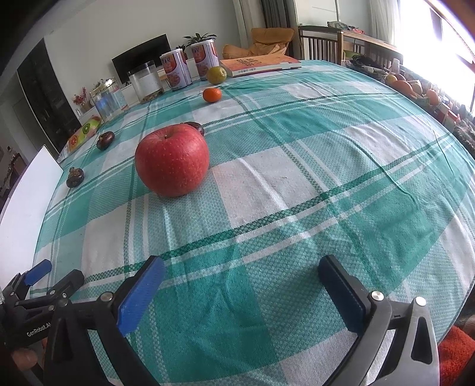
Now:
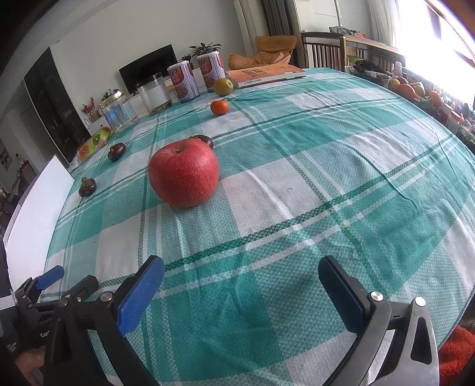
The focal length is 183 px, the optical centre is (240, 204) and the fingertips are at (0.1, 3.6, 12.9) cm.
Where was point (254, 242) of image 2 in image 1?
[246, 233]
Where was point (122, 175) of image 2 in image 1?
[110, 164]
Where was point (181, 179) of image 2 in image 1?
[168, 166]
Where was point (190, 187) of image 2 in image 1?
[178, 175]
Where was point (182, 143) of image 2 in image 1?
[171, 128]
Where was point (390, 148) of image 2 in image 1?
[388, 141]
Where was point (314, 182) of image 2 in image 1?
[309, 172]
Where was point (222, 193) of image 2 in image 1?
[212, 182]
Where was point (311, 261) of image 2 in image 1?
[306, 256]
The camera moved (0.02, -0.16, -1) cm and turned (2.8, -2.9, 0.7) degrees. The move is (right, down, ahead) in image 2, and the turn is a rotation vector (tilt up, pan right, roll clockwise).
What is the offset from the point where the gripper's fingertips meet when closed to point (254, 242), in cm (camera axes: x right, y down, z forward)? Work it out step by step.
Same point in image 1: (246, 233)
Lens distortion: small
Corrected for the turn = (246, 233) rotated by (-2.8, 2.9, -0.7) degrees = (256, 242)
Parallax in x = 256 - 254 = 2 px, too small to triangulate
Depth by eye: about 14.1 cm
Right of the camera = (x - centre x) * depth / focal length = (254 - 240) * 14.1 / 183 = 1.1 cm
Down from the camera = (y - centre y) * depth / focal length = (242 - 204) * 14.1 / 183 = 2.9 cm
Offset = (right, down, depth) - fingertips = (1.1, 2.9, 14.1) - (0.1, 3.6, 12.9) = (1.0, -0.7, 1.2) cm
If I closed now, would that point be between the fingertips? maybe
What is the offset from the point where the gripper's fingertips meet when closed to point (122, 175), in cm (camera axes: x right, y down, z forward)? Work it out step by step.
Same point in image 1: (110, 164)
Lens distortion: too large to triangulate
Depth by eye: about 26.4 cm
Right of the camera: about -20.3 cm
Down from the camera: about -5.0 cm
Offset = (right, down, depth) - fingertips = (-20.3, -5.0, 26.4) - (0.1, 3.6, 12.9) = (-20.4, -8.6, 13.5) cm
If I closed now, would that point be between the fingertips? no
